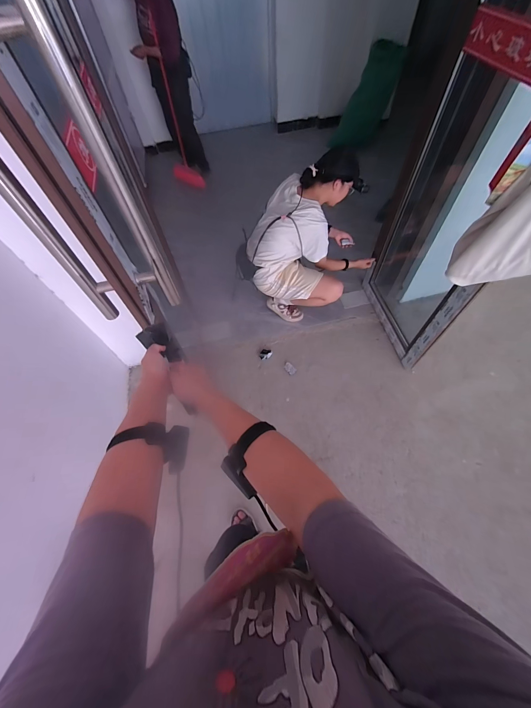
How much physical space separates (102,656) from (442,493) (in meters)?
1.612

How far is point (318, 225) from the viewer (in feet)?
4.548

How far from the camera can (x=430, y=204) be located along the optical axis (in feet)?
4.673

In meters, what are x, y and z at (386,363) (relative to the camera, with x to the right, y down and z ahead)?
(0.767, 0.058, 1.761)

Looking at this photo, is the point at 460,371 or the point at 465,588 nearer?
the point at 465,588

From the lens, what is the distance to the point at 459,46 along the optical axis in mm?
946

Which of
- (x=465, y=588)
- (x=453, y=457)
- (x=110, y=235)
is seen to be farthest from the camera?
(x=453, y=457)

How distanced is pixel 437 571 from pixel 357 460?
503 mm

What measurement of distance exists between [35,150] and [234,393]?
53.68 inches

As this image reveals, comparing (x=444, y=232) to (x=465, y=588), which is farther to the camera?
(x=444, y=232)

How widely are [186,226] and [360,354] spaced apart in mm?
1677

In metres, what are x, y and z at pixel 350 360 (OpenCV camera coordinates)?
(0.573, 0.046, 1.867)

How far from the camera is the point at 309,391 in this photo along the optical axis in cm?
165.0

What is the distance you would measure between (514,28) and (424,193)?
672 millimetres

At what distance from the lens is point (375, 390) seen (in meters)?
1.705

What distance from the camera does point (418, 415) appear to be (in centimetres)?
158.0

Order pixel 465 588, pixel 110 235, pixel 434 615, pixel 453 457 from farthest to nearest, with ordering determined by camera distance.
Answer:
pixel 453 457, pixel 465 588, pixel 110 235, pixel 434 615

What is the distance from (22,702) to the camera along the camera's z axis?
0.581ft

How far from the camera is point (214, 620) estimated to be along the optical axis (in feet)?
0.799

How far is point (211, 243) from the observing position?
221.9 centimetres

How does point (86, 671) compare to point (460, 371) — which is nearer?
point (86, 671)

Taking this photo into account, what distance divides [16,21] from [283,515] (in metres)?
0.669

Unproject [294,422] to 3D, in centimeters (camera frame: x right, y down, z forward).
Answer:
(16.2, 37.9, 153.7)
